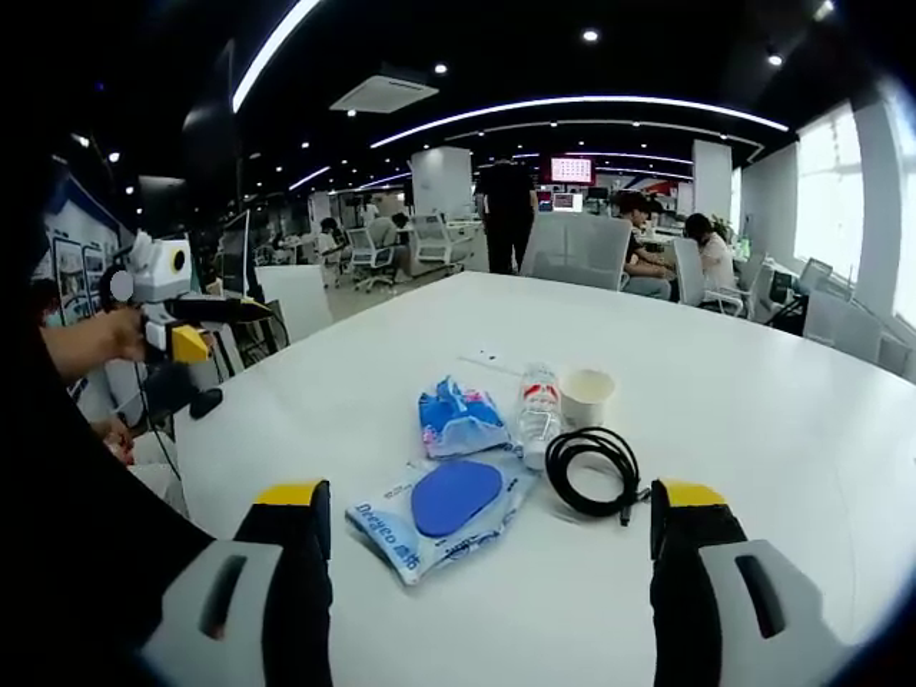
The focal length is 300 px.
Q1. Grasp planning: width of the blue tissue pack @ (463, 422)?
[1] 198 millimetres
[2] 100 millimetres
[3] 26 millimetres
[4] 51 millimetres
A1. 2

Q2. Is it the blue tissue pack @ (463, 422) or the blue-and-white packet @ (382, 515) that's farther from the camera?
[1] the blue tissue pack
[2] the blue-and-white packet
A2. 1

Q3. What's the as-the-crow-flies distance from the white paper cup @ (580, 397) to the blue tissue pack @ (463, 422)?
[1] 63 millimetres
[2] 39 millimetres
[3] 100 millimetres
[4] 161 millimetres
A3. 4

